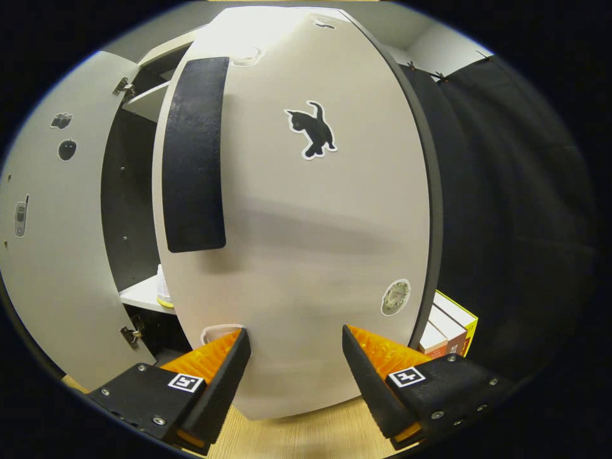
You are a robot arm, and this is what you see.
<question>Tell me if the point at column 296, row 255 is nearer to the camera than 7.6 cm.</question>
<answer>no</answer>
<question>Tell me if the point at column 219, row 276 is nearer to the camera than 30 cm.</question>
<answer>yes</answer>
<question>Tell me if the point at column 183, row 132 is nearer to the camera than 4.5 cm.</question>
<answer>no</answer>
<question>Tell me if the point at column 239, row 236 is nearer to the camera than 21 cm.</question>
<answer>yes</answer>
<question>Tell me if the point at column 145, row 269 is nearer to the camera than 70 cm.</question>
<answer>yes</answer>
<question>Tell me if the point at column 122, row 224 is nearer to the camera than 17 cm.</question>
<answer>no</answer>
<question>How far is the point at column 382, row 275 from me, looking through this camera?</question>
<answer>17.8 cm</answer>
